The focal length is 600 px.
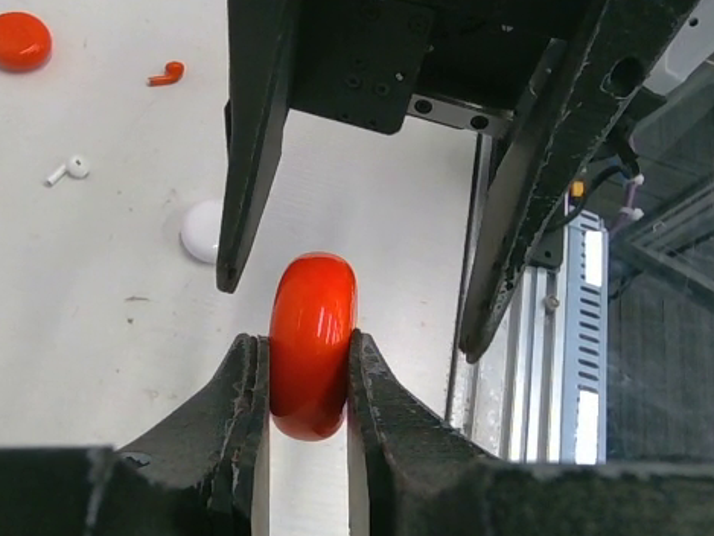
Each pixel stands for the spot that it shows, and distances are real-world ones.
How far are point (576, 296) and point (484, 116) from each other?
351 millimetres

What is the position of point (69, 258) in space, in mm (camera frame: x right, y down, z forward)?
(-201, -7, 402)

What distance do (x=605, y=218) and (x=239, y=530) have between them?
1.807ft

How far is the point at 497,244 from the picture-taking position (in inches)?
6.34

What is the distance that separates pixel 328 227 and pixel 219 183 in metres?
0.091

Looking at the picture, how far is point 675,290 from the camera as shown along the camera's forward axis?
1.959 feet

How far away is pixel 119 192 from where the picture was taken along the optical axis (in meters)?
0.432

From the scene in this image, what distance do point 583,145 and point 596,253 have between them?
42.1 centimetres

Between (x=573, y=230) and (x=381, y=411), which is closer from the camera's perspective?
(x=381, y=411)

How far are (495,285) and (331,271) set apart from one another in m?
0.043

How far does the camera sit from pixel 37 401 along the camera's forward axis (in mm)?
361

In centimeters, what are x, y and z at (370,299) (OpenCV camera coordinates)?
(1.0, 2.4, 45.7)

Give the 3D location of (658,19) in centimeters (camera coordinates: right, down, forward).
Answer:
(6.8, -5.6, 14.0)

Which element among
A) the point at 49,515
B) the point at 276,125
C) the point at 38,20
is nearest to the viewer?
the point at 49,515

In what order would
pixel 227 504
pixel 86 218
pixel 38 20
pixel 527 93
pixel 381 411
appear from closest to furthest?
pixel 227 504, pixel 381 411, pixel 527 93, pixel 86 218, pixel 38 20

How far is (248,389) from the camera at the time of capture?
0.338 feet

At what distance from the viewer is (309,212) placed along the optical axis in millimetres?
471

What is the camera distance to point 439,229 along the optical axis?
0.500 meters

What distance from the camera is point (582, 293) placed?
1.701ft

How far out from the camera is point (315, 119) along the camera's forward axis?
1.671 feet

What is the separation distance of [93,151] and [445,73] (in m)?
0.332

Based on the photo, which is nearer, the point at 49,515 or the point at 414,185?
the point at 49,515

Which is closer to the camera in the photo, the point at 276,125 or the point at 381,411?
the point at 381,411
